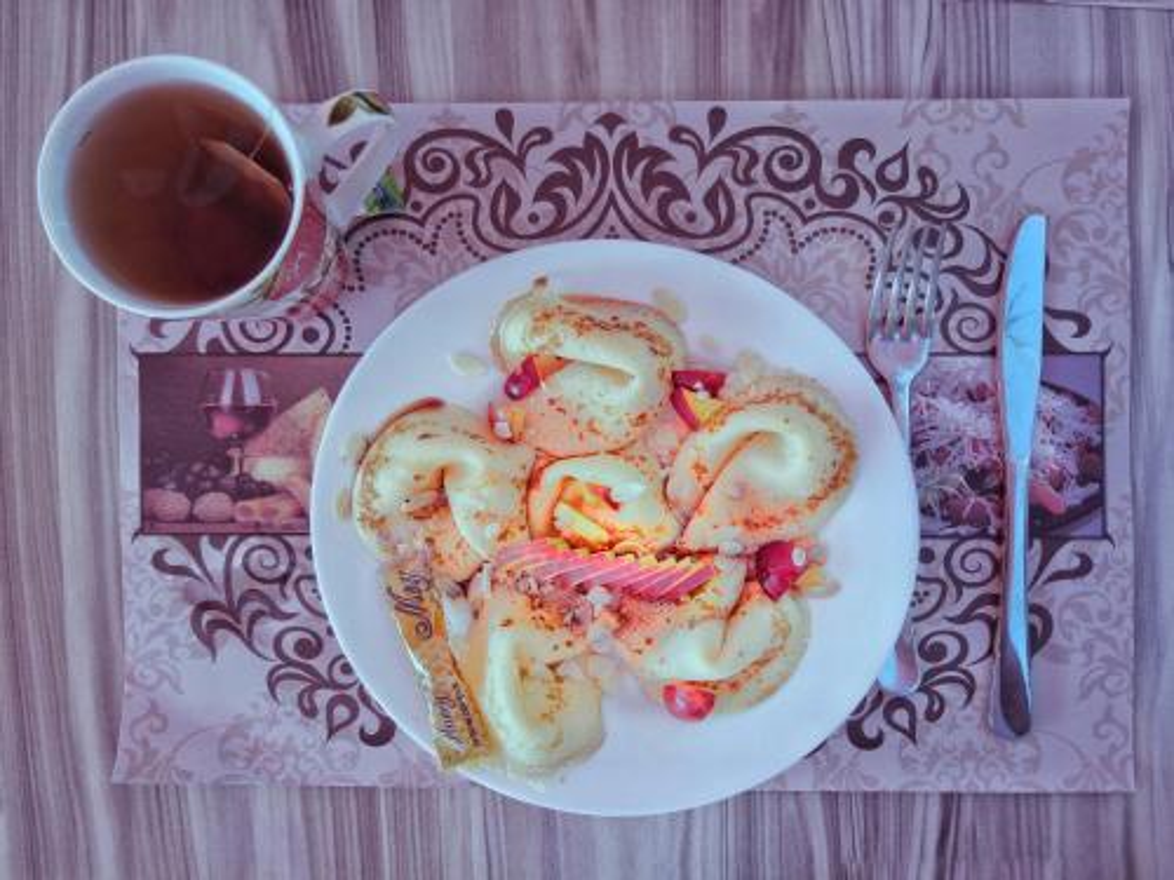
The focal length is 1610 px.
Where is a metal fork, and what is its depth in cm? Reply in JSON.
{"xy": [900, 367], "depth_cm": 66.4}
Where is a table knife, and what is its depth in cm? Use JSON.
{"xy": [1015, 472], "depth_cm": 66.7}
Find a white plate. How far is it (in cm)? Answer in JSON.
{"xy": [635, 721], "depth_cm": 65.5}
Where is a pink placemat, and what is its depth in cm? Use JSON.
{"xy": [785, 228], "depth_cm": 67.8}
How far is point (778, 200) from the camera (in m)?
0.678
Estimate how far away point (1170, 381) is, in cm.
68.2
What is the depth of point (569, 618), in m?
0.652
